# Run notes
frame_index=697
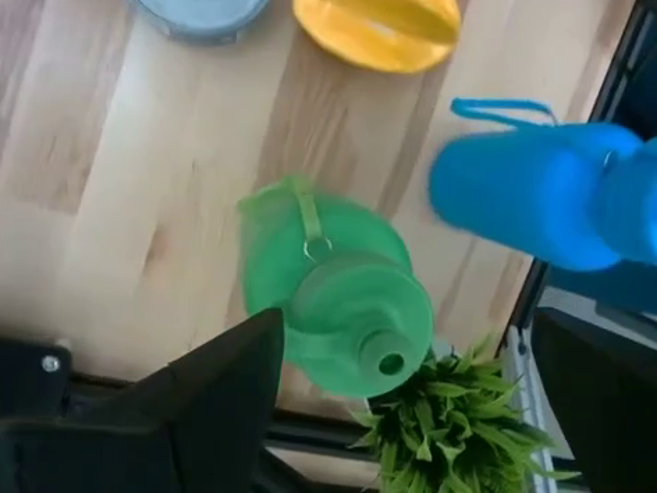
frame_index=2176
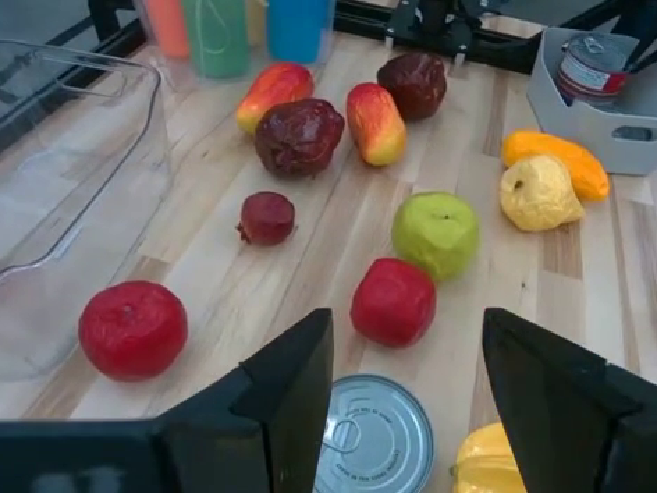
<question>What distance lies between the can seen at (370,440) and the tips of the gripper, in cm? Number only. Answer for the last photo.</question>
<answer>20.5</answer>
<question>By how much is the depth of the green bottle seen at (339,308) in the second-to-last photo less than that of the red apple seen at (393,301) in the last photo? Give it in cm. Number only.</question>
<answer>18.8</answer>
